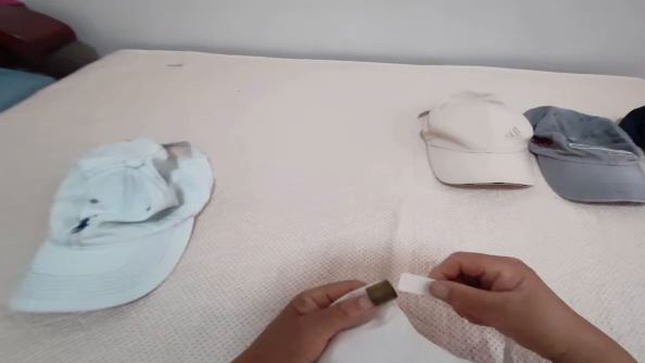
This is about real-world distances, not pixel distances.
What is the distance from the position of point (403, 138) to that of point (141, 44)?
721 mm

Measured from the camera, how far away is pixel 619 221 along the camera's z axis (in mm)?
388

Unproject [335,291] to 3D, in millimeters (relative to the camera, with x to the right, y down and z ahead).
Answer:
(14, 116, 283)

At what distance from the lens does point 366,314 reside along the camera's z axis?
10.01 inches

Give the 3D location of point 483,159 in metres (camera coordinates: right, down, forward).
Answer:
(0.228, -0.041, 0.445)

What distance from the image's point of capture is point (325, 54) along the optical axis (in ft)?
2.46

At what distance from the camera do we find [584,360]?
193 mm

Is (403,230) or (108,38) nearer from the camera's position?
(403,230)

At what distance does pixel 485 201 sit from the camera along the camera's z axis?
44.0 centimetres

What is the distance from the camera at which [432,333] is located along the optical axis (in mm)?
326

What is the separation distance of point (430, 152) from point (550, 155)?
18.5 centimetres

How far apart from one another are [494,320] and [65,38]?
3.257 ft

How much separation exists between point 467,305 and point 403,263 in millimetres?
158

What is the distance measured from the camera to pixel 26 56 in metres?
0.82

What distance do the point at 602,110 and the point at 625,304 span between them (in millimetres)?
493

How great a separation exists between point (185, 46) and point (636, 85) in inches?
40.17

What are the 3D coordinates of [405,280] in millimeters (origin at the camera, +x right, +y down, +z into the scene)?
(65, 99, 256)

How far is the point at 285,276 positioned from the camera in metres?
0.40

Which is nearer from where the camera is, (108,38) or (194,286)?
(194,286)

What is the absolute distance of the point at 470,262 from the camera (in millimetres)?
246
